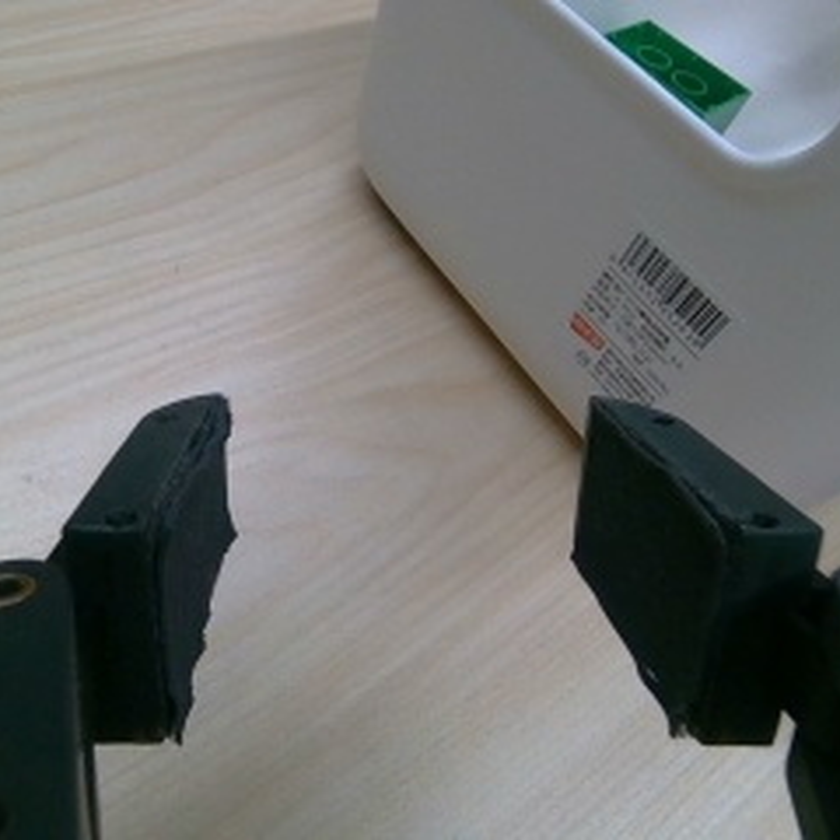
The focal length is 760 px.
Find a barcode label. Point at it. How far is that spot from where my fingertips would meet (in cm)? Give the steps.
Where the fingertips would meet: at (411, 463), depth ≈ 11.2 cm
Barcode label: at (684, 302), depth ≈ 14.2 cm
Ahead = object depth − fingertip depth = 14.2 − 11.2 = 3.0 cm
Right of the fingertips ≈ 5.4 cm
Down from the fingertips ≈ -2.8 cm
Total distance = √(ahead² + right² + down²) = √(3.0² + 5.4² + (-2.8)²) = 6.8 cm
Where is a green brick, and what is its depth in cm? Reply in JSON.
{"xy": [705, 89], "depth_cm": 25.2}
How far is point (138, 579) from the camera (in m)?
0.073
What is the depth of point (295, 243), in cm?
21.7
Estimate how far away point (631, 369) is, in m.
0.159
